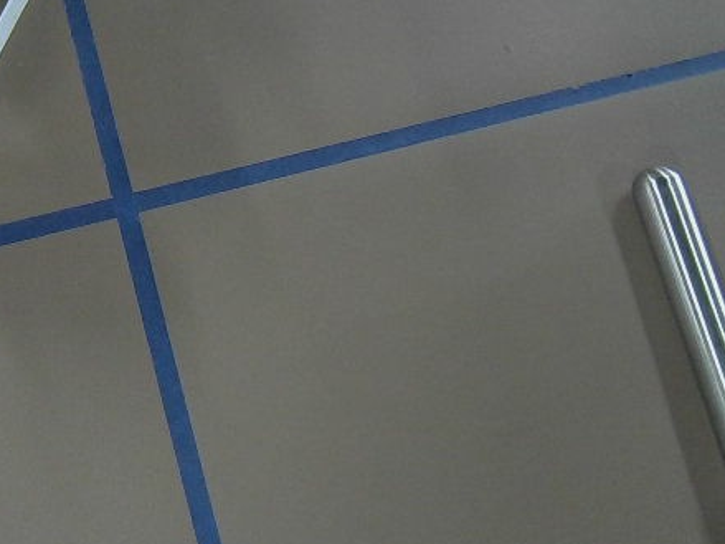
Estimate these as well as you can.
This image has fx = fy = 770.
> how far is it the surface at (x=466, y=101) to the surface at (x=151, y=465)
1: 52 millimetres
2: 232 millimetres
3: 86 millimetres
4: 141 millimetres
2: 232 millimetres
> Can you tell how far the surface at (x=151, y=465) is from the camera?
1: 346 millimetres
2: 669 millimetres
1: 346 millimetres
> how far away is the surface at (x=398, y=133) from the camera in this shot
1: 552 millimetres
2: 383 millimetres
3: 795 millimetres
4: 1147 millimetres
2: 383 millimetres
